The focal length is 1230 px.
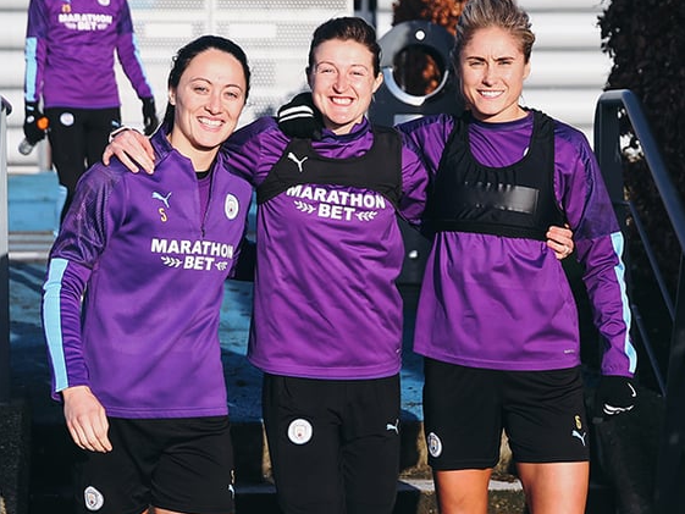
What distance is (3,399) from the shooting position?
15.5 ft

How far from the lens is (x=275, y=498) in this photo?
184 inches

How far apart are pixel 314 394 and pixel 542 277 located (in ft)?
2.63

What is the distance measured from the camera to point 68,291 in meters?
3.36

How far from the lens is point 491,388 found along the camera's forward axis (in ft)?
12.5

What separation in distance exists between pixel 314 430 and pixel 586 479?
0.85m

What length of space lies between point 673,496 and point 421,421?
40.0 inches

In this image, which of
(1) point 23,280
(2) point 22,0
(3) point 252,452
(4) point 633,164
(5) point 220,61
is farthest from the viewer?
(2) point 22,0

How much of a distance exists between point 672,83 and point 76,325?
3374 millimetres

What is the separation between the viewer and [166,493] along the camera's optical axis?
3.44m

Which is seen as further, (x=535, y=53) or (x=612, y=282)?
(x=535, y=53)

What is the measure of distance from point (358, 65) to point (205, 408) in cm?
114

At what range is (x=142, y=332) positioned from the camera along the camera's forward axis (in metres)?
3.41

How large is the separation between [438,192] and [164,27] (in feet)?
42.8

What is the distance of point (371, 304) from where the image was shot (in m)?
3.77

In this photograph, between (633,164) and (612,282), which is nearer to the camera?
(612,282)

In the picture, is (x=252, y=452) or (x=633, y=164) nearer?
(x=252, y=452)

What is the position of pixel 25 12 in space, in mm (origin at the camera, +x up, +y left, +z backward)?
(3163, 4113, -15823)

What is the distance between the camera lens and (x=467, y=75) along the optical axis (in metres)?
3.87

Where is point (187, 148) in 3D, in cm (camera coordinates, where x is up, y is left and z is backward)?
(32, 45, -356)

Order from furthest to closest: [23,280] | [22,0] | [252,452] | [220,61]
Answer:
1. [22,0]
2. [23,280]
3. [252,452]
4. [220,61]

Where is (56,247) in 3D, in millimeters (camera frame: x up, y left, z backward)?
(27, 797, -3420)

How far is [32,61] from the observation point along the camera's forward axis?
688cm
